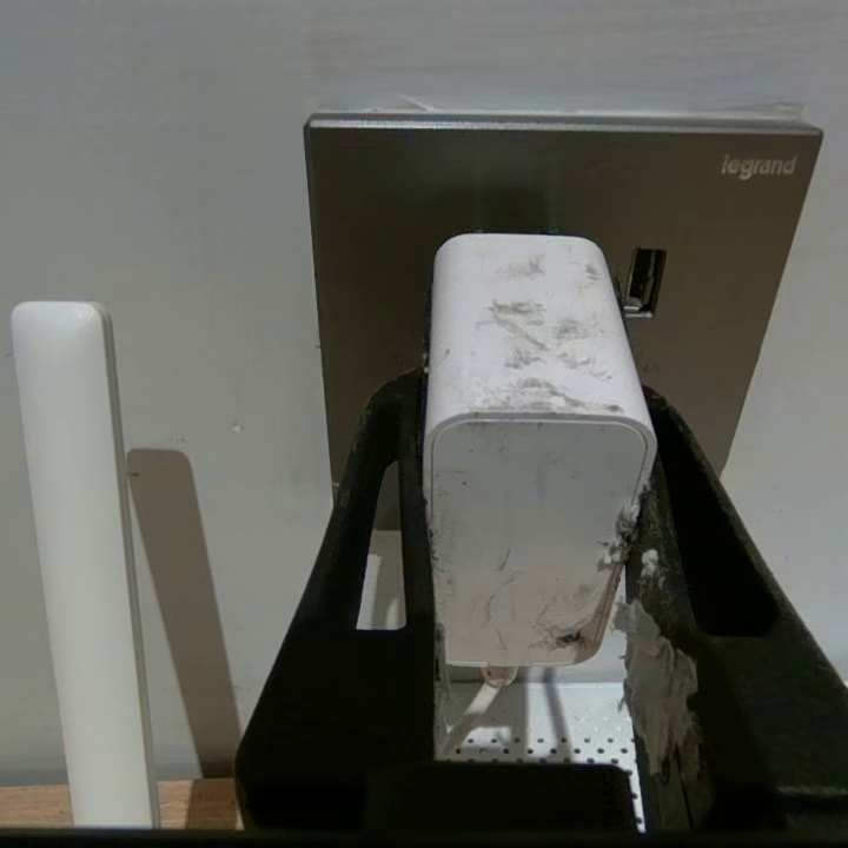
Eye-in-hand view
**Question:** the white adapter, width
**Answer:** 29 mm

**Question:** What does the white adapter measure lengthwise?
**Answer:** 69 mm

